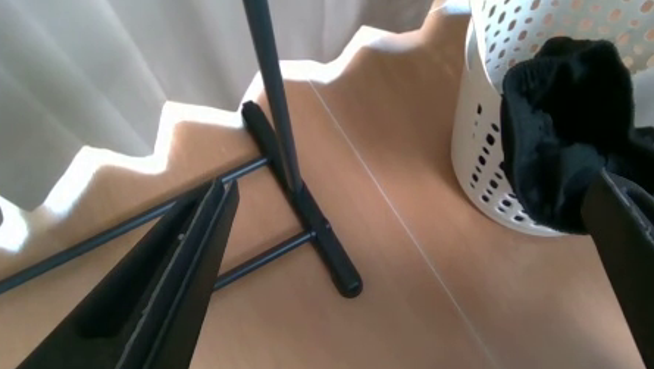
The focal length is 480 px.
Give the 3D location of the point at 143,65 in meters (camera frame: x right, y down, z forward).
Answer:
(-0.288, -0.187, 0.803)

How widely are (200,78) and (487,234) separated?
556 millimetres

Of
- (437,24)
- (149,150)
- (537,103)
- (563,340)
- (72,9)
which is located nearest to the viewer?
(537,103)

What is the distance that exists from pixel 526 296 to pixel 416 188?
26.5 cm

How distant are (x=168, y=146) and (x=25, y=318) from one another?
1.176 ft

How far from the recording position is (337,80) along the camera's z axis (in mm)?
977

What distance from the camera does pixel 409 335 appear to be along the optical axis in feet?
2.467

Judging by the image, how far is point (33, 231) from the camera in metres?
0.855

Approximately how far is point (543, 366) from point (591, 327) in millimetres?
111

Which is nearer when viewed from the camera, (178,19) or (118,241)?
(178,19)

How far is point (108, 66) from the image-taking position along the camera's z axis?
71.1 cm

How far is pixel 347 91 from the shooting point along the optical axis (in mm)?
963

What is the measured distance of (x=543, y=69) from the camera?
1.742 ft

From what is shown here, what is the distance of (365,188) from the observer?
34.07 inches

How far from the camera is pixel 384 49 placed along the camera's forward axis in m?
1.008

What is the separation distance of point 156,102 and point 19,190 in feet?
0.812

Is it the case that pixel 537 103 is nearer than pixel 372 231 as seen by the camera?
Yes

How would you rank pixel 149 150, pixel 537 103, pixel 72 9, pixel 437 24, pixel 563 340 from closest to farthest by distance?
pixel 537 103 → pixel 72 9 → pixel 563 340 → pixel 149 150 → pixel 437 24

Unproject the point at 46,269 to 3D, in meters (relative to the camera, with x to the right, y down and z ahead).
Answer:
(-0.449, 0.138, 0.809)

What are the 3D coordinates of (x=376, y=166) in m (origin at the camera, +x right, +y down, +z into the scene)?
(0.093, -0.032, 0.885)

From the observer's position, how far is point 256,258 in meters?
0.803

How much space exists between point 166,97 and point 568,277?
76.8cm
